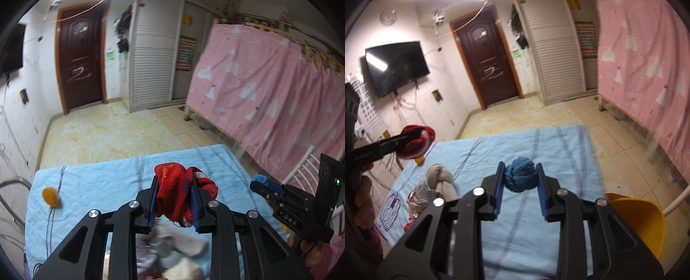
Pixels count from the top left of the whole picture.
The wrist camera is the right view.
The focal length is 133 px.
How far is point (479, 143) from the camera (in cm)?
33.8
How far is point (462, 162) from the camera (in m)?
0.296
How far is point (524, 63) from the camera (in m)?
2.235
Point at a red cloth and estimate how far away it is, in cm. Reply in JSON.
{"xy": [417, 143], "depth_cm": 12.6}
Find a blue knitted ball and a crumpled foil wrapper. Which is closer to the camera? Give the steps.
Blue knitted ball: pixel (521, 177), depth ≈ 10.7 cm
Crumpled foil wrapper: pixel (417, 195), depth ≈ 17.6 cm
Depths: 10.7 < 17.6
Closer: blue knitted ball
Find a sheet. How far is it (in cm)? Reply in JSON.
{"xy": [560, 150], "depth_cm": 24.0}
